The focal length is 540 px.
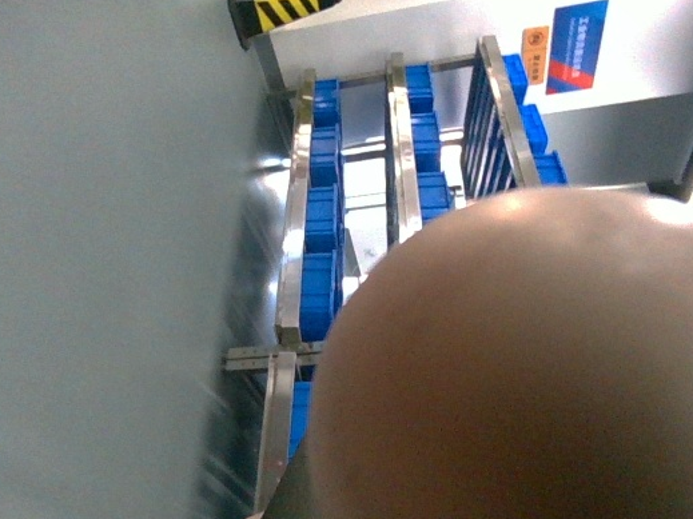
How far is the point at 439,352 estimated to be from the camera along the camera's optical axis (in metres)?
0.07

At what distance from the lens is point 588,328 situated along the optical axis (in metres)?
0.06

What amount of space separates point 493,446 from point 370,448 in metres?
0.02

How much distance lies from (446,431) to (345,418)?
0.01m

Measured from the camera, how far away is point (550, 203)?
0.255 ft

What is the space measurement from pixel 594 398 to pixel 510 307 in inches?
0.56

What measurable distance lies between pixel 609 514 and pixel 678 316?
0.03 m

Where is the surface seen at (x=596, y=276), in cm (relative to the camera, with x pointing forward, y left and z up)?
(6.8, -3.1, -0.2)

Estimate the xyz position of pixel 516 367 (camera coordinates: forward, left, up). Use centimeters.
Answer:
(6.4, -2.0, -1.3)

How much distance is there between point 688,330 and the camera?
0.06 m

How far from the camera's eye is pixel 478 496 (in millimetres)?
62

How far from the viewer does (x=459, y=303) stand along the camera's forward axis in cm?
7.0

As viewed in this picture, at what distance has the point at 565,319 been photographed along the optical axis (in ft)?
0.21

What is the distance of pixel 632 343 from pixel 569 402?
0.41 inches

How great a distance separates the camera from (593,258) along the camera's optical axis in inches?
2.74

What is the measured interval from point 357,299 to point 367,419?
21 mm

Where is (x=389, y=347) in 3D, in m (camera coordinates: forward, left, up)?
(0.071, -0.006, -0.012)

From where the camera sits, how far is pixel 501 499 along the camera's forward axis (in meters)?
0.06
